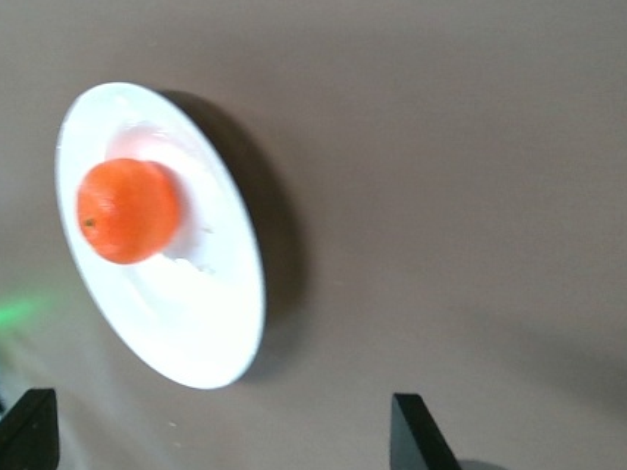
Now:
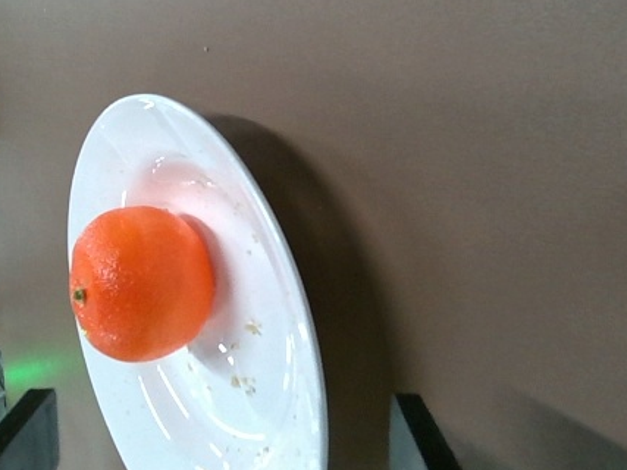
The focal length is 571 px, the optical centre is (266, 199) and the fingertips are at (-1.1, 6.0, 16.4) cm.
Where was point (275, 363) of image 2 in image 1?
[225, 249]
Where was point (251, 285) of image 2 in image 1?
[205, 204]
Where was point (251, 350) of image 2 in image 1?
[208, 245]
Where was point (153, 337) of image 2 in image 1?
[143, 244]
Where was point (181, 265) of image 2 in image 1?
[155, 195]
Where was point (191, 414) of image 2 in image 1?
[170, 296]
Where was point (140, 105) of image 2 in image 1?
[114, 89]
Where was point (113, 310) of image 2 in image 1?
[116, 229]
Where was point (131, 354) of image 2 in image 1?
[129, 257]
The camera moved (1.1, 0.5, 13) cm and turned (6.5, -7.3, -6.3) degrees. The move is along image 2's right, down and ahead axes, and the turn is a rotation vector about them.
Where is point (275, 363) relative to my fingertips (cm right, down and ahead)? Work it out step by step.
Same point in image 1: (225, 249)
Lens distortion: small
Corrected for the turn = (225, 249) rotated by (-6.5, 7.3, 6.3) degrees = (289, 314)
Disparity in y = 314 - 363 = -49 px
Pixels from centre = 314 - 199 = 115 px
Depth = (focal length × move down - pixels from centre × move ahead) / disparity = (571 × 0.5 - 115 × 13) / (-49) = (285.5 - 1495) / (-49) = -1209.5 / (-49) = 24.7 cm
Right of the camera = (x - centre x) × depth / focal length = (275 - 266) × 24.7 / 571 = 0.4 cm
Down from the camera = (y - centre y) × depth / focal length = (363 - 199) × 24.7 / 571 = 7.1 cm
Offset = (right, down, depth) - fingertips = (0.4, 7.1, 24.7) - (-1.1, 6.0, 16.4) = (1.5, 1.1, 8.3) cm
If I closed now, would that point be between the fingertips? no
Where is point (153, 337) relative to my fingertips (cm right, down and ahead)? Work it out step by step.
Same point in image 1: (143, 244)
Lens distortion: small
Corrected for the turn = (143, 244) rotated by (-6.5, 7.3, 6.3) degrees = (209, 299)
Disparity in x = 209 - 153 = 56 px
Pixels from centre = 209 - 266 = -57 px
Depth = (focal length × move right - pixels from centre × move ahead) / disparity = (571 × 1.1 - (-57) × 13) / 56 = (628.1 - (-741)) / 56 = 1369.1 / 56 = 24.4 cm
Right of the camera = (x - centre x) × depth / focal length = (153 - 266) × 24.4 / 571 = -4.8 cm
Down from the camera = (y - centre y) × depth / focal length = (337 - 199) × 24.4 / 571 = 5.9 cm
Offset = (right, down, depth) - fingertips = (-4.8, 5.9, 24.4) - (-1.1, 6.0, 16.4) = (-3.7, -0.1, 8.0) cm
If I closed now, would that point be between the fingertips? no
